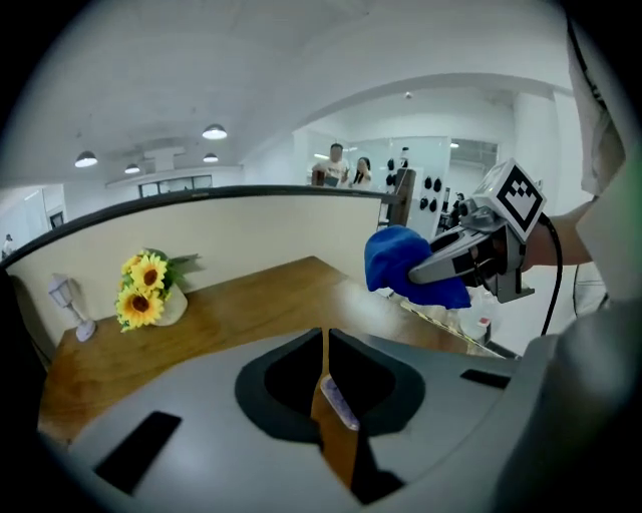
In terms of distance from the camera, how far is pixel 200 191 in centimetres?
33.7

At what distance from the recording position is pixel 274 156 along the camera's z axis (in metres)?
3.240

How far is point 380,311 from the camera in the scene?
37.6cm

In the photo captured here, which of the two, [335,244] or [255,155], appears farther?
[255,155]

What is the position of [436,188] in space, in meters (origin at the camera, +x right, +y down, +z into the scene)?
(2.191, -1.274, 2.378)

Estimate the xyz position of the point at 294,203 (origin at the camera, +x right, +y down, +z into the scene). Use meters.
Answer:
(-0.103, -0.182, 0.519)

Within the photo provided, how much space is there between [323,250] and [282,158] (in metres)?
3.307

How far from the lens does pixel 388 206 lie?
1226mm

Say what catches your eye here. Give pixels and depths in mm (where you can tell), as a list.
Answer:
- calculator (339, 404)
- cloth (396, 266): 174 mm

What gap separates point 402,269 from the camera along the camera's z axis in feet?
0.564

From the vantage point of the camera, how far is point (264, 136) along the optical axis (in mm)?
2916

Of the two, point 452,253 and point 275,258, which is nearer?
point 452,253

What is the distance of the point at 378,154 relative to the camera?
9.964 ft

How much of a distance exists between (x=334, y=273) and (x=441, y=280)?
1.339 feet

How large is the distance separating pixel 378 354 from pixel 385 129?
161.19 inches

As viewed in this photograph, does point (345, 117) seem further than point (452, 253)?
Yes

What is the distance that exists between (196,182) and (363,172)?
242.37 inches

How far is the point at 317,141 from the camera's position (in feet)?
9.810
